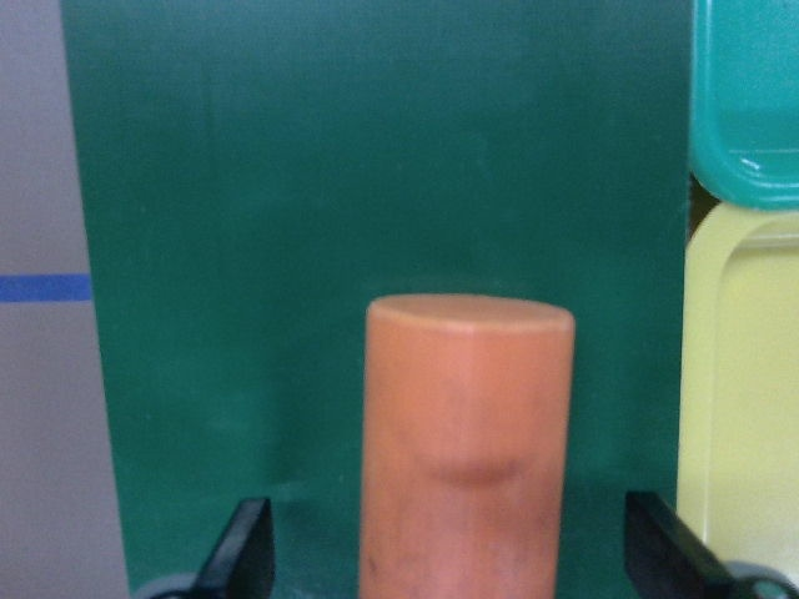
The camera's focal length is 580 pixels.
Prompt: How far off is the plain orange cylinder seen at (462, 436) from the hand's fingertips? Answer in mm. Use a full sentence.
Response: The plain orange cylinder seen at (462, 436) is located 44 millimeters from the end effector's fingertips.

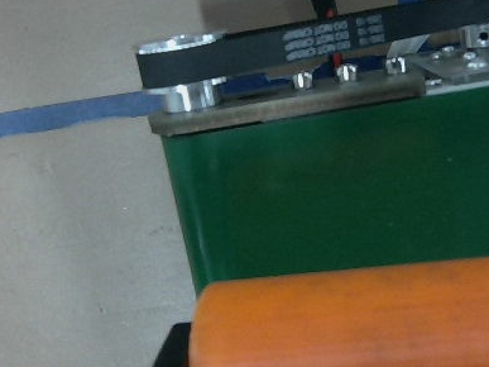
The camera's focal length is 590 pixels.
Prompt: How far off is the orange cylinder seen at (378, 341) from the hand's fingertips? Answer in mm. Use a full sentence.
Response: The orange cylinder seen at (378, 341) is located 51 millimeters from the end effector's fingertips.

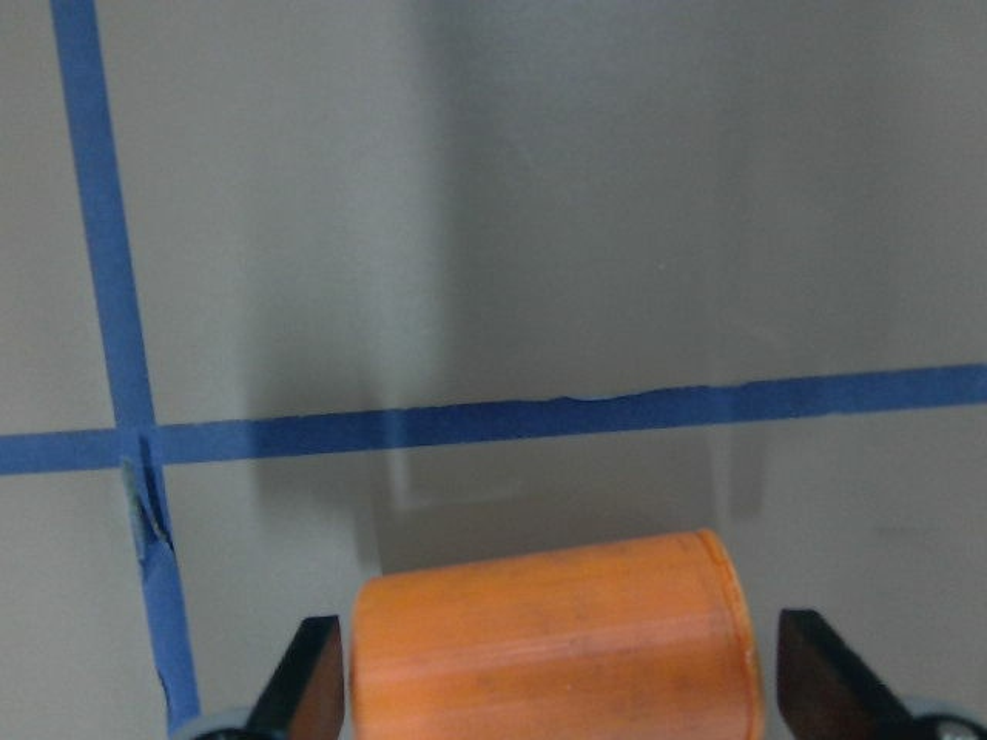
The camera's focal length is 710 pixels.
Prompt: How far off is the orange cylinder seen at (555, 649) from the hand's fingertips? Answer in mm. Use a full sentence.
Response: The orange cylinder seen at (555, 649) is located 16 millimeters from the end effector's fingertips.

